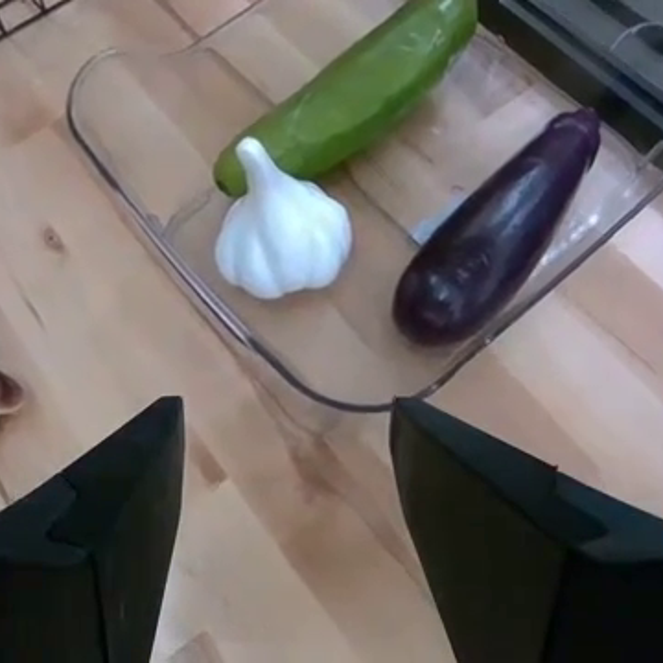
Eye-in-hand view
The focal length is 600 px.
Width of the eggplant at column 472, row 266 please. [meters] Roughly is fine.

0.04 meters

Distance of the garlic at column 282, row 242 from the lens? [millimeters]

252 millimeters

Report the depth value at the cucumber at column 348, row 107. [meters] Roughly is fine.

0.28 meters

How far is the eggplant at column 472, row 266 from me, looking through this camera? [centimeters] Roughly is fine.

25 centimeters

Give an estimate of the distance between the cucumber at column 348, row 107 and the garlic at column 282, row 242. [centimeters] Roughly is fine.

8 centimeters

